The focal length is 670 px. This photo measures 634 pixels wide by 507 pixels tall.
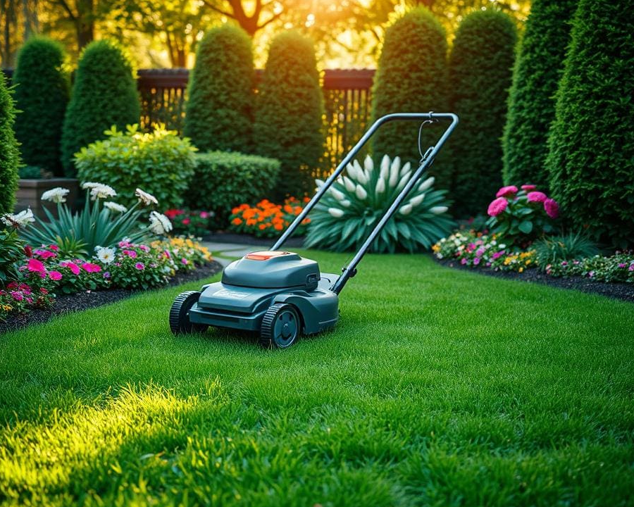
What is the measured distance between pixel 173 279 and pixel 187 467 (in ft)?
12.7

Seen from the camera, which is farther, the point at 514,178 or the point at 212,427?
the point at 514,178

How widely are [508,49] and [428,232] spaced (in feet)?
10.0

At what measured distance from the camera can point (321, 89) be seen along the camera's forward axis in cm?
1115

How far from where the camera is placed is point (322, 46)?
24448 mm

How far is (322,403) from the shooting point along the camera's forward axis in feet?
10.3

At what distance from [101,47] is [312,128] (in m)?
3.79

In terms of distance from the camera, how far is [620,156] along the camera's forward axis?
245 inches

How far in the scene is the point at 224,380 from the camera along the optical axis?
3447 mm

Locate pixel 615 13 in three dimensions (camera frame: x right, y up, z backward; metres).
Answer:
(2.79, 2.24, -6.26)

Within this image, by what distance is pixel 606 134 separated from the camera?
20.8 feet

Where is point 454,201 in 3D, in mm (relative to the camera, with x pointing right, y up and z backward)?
(2010, 767, -9786)

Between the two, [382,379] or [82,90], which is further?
[82,90]

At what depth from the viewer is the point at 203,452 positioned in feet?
8.56

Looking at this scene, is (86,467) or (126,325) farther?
(126,325)

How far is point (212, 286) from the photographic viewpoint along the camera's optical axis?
4.30m

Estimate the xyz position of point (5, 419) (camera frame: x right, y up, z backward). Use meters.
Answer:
(-1.35, -0.72, -2.89)

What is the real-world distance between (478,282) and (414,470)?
4011 mm

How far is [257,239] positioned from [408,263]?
102 inches

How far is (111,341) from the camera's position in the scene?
13.6ft

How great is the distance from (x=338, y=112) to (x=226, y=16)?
12.5 m

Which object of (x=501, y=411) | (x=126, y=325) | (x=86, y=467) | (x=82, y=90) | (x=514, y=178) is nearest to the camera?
(x=86, y=467)

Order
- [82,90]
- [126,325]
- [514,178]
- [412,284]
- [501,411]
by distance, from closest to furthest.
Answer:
[501,411] < [126,325] < [412,284] < [514,178] < [82,90]
